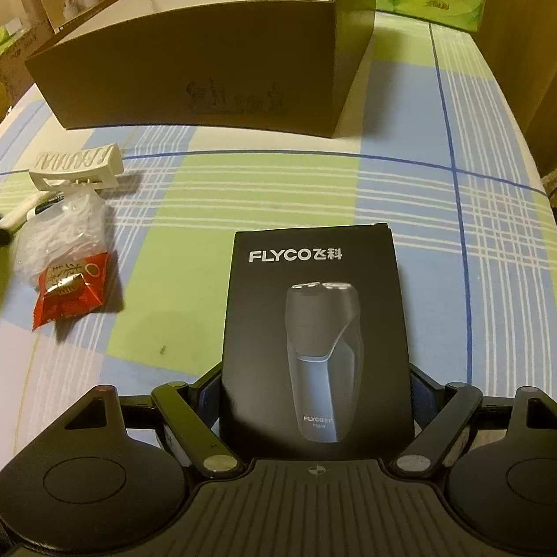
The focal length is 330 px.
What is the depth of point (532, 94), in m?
0.514
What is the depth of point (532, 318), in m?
0.181
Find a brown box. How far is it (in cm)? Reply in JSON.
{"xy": [269, 57], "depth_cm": 18.0}
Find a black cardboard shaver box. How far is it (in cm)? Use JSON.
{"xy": [316, 373], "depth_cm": 11.3}
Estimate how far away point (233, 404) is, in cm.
11.3
